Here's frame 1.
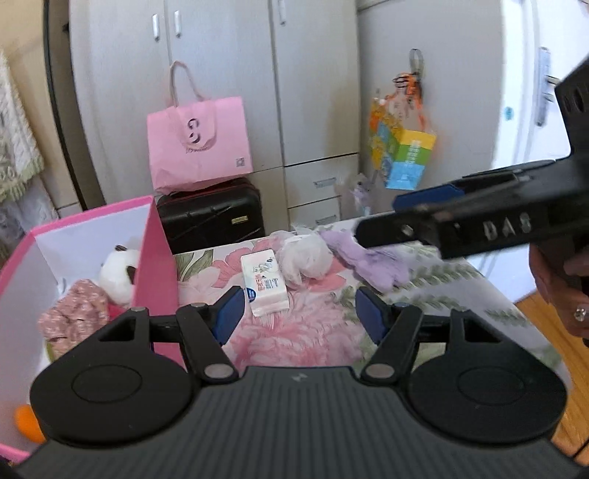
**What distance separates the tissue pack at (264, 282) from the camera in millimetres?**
~290 millimeters.

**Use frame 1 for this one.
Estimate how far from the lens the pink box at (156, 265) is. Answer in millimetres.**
~235 millimeters.

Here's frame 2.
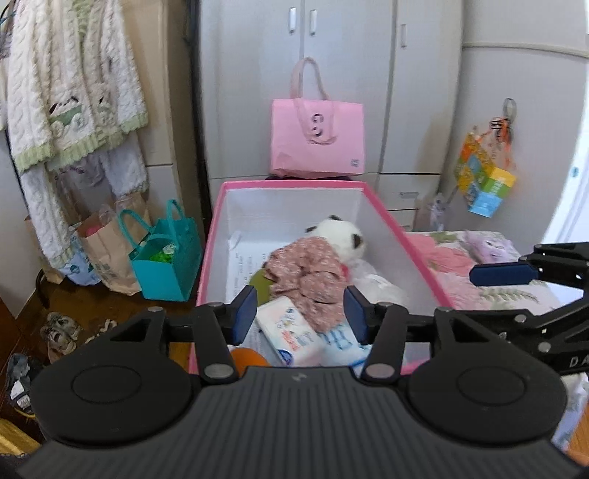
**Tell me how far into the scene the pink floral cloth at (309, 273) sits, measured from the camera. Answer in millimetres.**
~298 millimeters.

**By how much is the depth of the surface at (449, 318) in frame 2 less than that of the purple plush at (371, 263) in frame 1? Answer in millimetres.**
212 millimeters.

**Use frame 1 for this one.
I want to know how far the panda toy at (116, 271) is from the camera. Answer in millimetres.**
~238 millimeters.

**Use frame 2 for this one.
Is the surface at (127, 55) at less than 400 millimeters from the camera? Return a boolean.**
False

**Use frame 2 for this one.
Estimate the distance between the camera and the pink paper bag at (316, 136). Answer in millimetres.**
~872 millimeters.

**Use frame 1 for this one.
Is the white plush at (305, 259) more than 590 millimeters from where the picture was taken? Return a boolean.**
False

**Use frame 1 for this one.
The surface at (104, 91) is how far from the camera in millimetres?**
~645 millimeters.

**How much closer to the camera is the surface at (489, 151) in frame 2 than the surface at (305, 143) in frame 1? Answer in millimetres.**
286 millimeters.

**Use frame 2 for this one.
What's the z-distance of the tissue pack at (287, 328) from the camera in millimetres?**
~257 millimeters.

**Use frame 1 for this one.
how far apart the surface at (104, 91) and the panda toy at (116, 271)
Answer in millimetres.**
~772 millimeters.

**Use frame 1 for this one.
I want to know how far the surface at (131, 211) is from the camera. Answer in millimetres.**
~281 millimeters.

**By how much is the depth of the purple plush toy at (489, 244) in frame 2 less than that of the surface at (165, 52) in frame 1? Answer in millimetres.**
274 millimeters.

